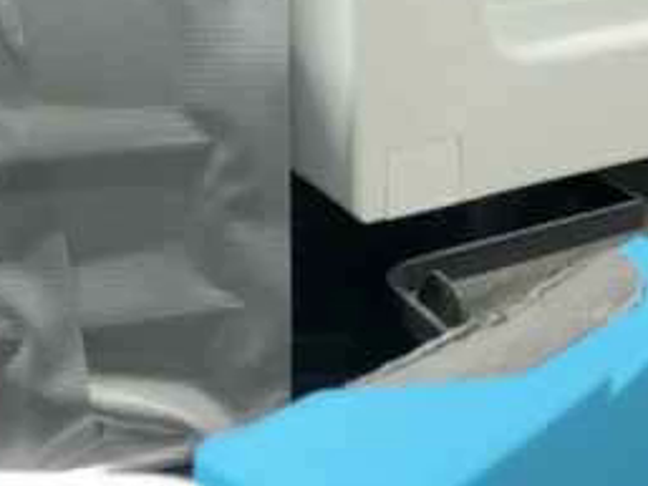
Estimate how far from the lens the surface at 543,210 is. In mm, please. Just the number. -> 270
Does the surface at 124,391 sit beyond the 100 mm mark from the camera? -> yes
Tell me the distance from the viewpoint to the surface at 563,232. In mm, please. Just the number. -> 257
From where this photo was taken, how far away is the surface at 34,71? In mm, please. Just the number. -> 201
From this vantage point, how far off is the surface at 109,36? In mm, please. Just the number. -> 199
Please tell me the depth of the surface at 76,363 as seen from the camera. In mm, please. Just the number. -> 225
